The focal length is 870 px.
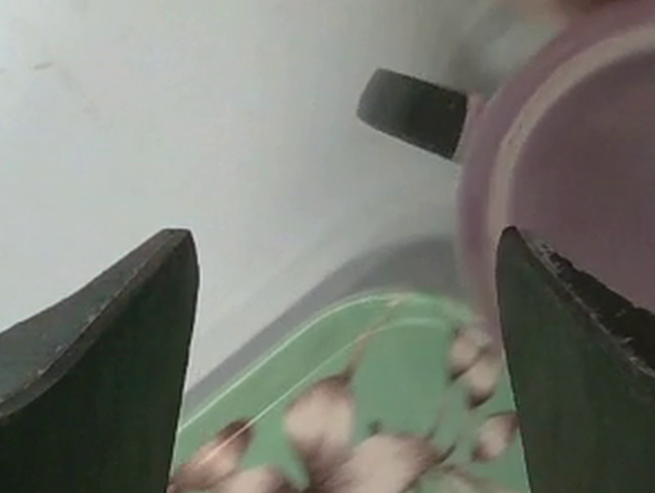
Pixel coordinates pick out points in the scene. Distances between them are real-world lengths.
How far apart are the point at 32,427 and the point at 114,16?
219 millimetres

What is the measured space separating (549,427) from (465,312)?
0.116 m

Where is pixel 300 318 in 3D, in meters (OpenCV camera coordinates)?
(-0.008, 0.020, 0.256)

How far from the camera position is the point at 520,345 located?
0.133 meters

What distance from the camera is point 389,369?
24.6cm

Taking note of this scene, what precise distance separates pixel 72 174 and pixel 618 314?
0.212 metres

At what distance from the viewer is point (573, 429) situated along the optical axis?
10.4 centimetres

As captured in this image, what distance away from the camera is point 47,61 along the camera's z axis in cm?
28.0

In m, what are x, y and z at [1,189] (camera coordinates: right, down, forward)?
(-0.107, -0.019, 0.286)

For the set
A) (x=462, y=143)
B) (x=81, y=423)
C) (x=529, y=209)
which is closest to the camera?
(x=81, y=423)

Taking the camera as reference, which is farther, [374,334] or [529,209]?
[374,334]

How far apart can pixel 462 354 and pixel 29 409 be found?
0.571 feet

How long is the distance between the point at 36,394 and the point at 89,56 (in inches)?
8.41

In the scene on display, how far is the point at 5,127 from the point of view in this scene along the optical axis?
0.936 feet

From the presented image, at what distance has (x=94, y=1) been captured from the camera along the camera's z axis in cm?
27.5

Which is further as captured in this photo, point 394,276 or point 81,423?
point 394,276

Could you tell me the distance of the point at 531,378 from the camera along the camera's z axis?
0.126 meters

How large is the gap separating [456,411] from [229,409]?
65 mm

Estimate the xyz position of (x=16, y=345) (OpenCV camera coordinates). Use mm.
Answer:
(-34, 11, 96)

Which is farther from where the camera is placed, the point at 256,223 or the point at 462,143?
the point at 256,223

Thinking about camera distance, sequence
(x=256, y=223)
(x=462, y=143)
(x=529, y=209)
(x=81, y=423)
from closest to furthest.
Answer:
(x=81, y=423), (x=529, y=209), (x=462, y=143), (x=256, y=223)

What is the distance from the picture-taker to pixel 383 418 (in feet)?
0.809

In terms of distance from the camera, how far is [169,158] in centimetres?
26.8
